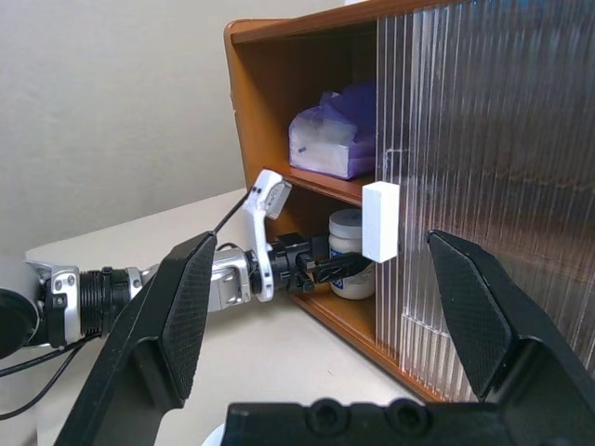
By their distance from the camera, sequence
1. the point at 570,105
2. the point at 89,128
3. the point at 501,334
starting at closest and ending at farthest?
1. the point at 501,334
2. the point at 570,105
3. the point at 89,128

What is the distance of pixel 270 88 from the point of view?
1.353 feet

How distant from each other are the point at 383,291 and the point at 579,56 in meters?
0.206

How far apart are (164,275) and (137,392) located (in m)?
0.024

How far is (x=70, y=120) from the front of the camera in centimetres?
92.0

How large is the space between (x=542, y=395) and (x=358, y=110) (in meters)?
0.326

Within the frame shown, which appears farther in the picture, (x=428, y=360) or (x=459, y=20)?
(x=428, y=360)

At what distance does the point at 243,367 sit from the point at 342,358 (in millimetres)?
102

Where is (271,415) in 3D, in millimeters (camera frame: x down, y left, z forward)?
(33, 4, 62)

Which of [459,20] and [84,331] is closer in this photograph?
[459,20]

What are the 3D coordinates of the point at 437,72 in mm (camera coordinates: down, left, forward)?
(-86, -83, 210)

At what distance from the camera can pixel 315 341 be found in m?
0.397

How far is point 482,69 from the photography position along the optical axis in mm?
191

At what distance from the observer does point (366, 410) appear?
63mm

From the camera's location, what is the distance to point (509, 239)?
0.209 metres

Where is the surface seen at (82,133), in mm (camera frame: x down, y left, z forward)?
(-229, 545, 942)

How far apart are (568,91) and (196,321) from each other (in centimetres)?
18.7

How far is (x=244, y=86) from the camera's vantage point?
396 mm

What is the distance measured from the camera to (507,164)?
0.196 meters

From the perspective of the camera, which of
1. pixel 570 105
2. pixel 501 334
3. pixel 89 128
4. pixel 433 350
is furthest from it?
pixel 89 128

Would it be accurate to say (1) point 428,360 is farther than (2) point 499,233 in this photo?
Yes

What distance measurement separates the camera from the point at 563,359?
0.204 feet

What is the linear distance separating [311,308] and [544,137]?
295 millimetres
